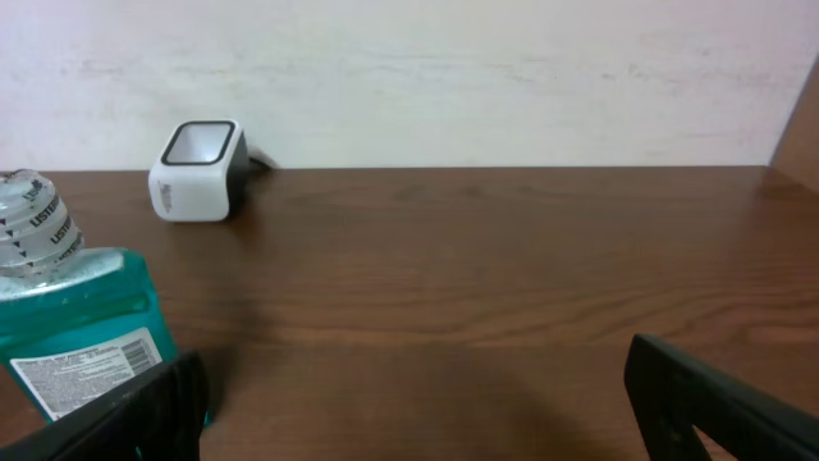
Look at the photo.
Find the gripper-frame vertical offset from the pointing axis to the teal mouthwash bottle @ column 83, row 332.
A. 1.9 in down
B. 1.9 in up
A.

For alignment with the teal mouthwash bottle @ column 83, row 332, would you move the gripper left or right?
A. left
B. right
A.

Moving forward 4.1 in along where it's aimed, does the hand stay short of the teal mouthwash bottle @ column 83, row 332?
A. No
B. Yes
A.

